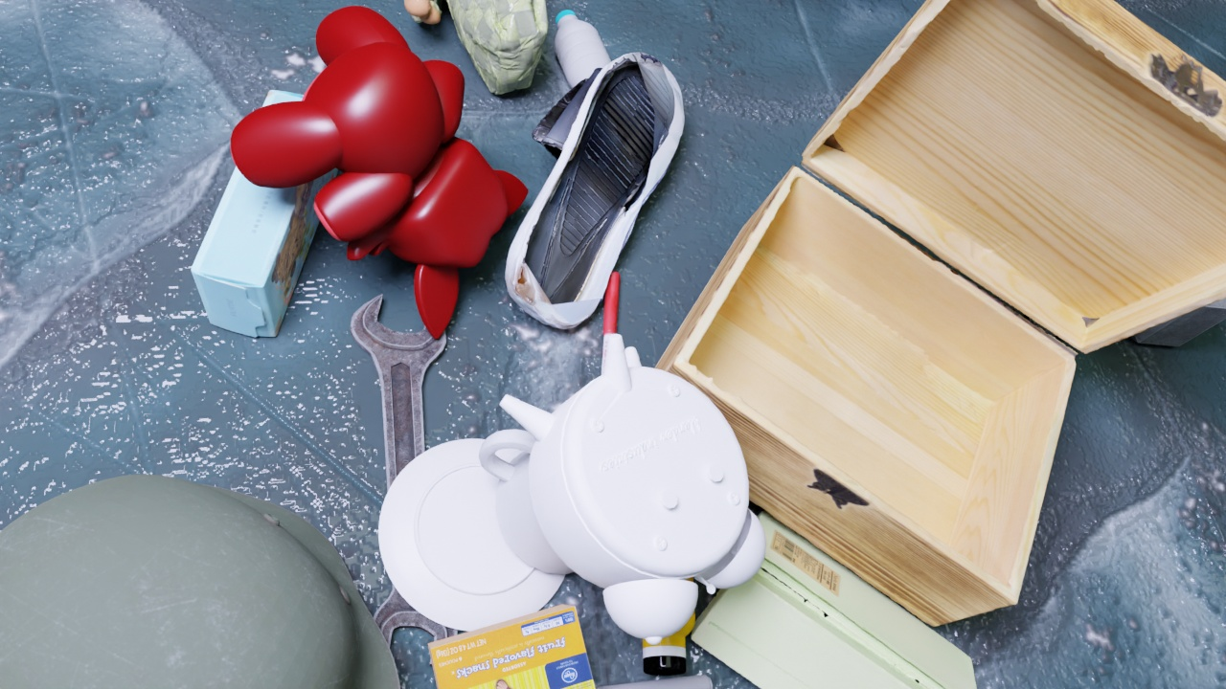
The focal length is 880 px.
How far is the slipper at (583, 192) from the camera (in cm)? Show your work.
Edge pixels: (651, 56), (520, 308)
Actual size across the line of sight ≈ 23.4 cm
Apparent size = √((651 − 520)² + (308 − 56)²) = 284 px
Depth = focal length × actual size ÷ apparent size = 880 × 23.4 ÷ 284 = 72.5 cm
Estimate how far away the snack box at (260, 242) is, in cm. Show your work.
Edge pixels: (327, 173), (266, 337)
Actual size across the line of sight ≈ 13.0 cm
Apparent size = √((327 − 266)² + (337 − 173)²) = 175 px
Depth = focal length × actual size ÷ apparent size = 880 × 13.0 ÷ 175 = 65.4 cm
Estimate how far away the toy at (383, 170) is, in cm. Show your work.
Edge pixels: (236, 125), (454, 310)
Actual size across the line of sight ≈ 20.5 cm
Apparent size = √((454 − 236)² + (310 − 125)²) = 286 px
Depth = focal length × actual size ÷ apparent size = 880 × 20.5 ÷ 286 = 63.1 cm
